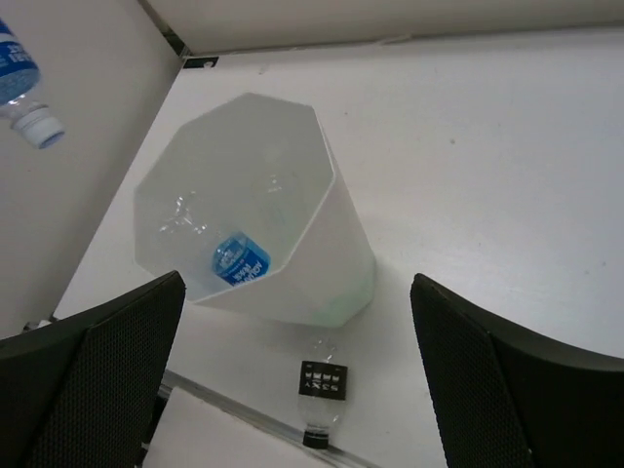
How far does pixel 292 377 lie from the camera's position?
55.3 cm

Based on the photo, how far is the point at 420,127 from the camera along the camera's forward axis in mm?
631

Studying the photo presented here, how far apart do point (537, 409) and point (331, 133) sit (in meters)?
0.673

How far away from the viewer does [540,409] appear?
65 millimetres

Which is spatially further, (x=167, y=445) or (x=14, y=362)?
(x=167, y=445)

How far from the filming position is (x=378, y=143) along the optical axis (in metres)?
0.651

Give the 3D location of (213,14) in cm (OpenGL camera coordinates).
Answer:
(-22.2, 50.4, -84.5)

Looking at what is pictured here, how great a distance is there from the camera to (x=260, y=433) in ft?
1.752

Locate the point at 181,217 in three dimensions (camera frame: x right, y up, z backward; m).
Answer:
(-0.146, 0.025, -0.426)

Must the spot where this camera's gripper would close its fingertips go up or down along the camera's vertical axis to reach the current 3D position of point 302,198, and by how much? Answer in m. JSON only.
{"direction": "up", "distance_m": 0.068}

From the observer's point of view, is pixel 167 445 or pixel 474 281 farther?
pixel 167 445

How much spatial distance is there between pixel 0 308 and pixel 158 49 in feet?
2.263

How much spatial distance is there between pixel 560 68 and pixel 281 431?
0.678 metres

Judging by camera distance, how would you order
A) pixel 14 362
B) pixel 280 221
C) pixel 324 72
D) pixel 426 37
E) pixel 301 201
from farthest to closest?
pixel 324 72 → pixel 426 37 → pixel 280 221 → pixel 301 201 → pixel 14 362

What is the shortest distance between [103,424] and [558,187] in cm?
58.0

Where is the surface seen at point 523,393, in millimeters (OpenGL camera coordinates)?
(39, -29, -71)

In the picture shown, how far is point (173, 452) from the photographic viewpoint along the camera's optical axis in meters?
0.571

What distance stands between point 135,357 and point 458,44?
0.740 metres

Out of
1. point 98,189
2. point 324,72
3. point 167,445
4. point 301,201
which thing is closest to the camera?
point 301,201

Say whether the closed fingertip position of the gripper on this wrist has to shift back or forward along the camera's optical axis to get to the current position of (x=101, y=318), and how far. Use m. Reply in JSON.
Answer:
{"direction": "back", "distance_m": 0.052}

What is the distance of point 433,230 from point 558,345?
49.2 centimetres

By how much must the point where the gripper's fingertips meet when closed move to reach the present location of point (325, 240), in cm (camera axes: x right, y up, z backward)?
(1.7, 1.6, -18.5)

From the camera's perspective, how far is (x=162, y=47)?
0.960 m

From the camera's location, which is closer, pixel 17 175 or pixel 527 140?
pixel 527 140

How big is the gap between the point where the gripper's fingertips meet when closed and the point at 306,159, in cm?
27.2

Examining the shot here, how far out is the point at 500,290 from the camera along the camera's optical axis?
0.491m

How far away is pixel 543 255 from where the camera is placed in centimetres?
48.7
